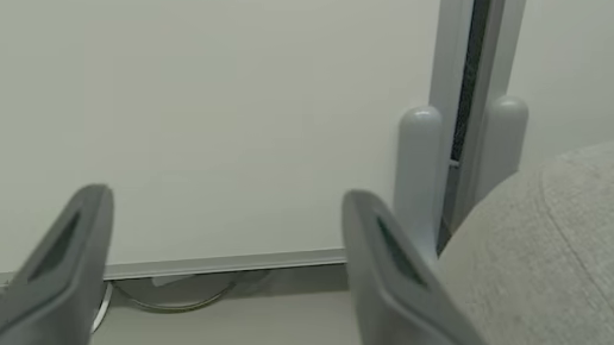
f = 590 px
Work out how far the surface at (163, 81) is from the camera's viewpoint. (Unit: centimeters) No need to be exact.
The surface at (163, 81) sits about 51 cm away.

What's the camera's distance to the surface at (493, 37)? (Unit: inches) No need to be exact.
I'd say 21 in.

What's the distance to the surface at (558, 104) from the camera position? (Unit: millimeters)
Maybe 590 mm.

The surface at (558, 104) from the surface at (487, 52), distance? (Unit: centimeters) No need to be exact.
~10 cm

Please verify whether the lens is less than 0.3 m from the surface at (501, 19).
no

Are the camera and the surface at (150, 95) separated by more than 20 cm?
yes

